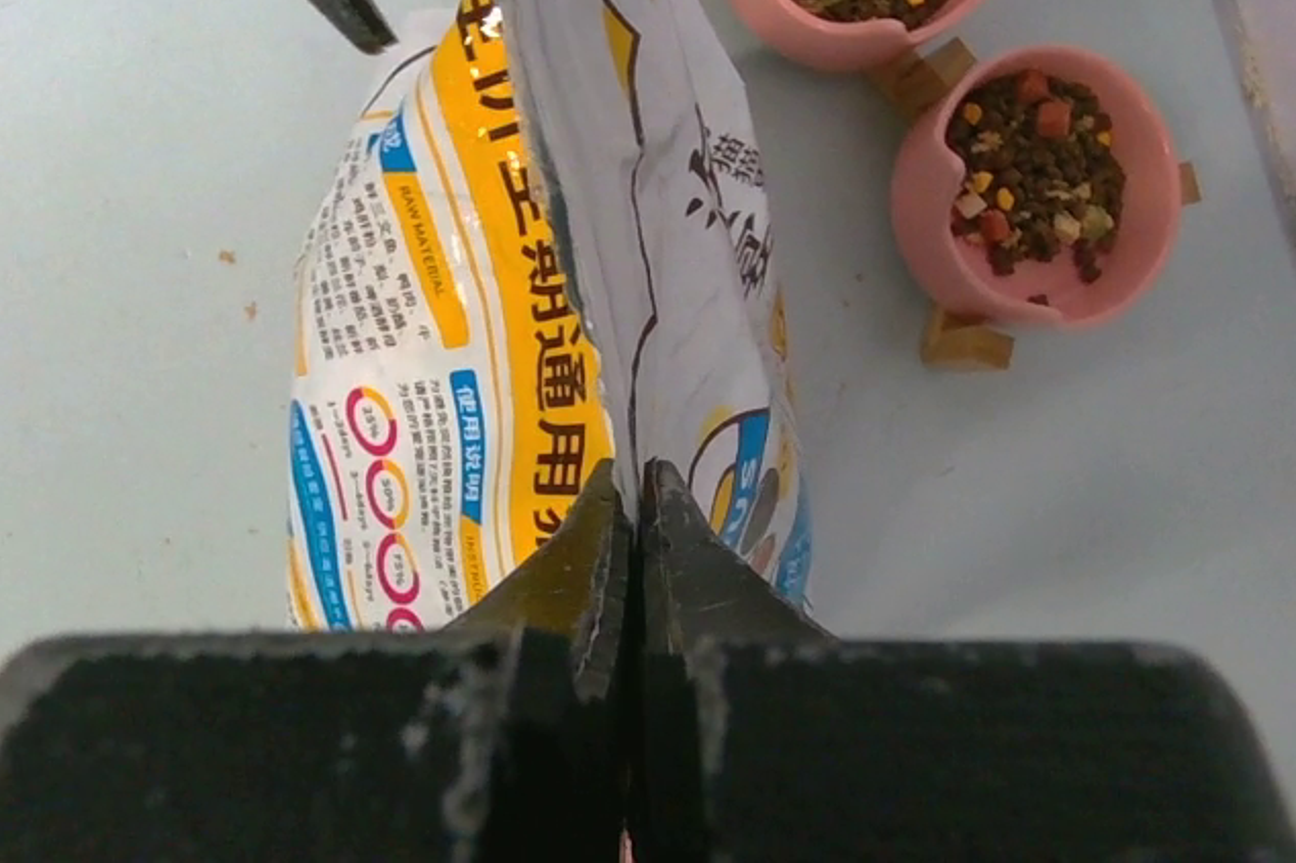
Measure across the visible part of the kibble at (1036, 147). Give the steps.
Real size ≈ 8.5 cm
Edge pixels: (1026, 261), (1043, 73)
Size in pixels = √((1043 - 1026)² + (261 - 73)²) = 189 px
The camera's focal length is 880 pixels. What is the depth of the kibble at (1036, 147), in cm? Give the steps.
Distance = focal length × real size / size in pixels = 880 × 8.5 / 189 = 39.6 cm
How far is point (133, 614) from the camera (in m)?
0.36
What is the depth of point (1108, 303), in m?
0.40
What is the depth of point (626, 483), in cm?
12.6
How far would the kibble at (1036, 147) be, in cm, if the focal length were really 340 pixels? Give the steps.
Distance = focal length × real size / size in pixels = 340 × 8.5 / 189 = 15.3 cm
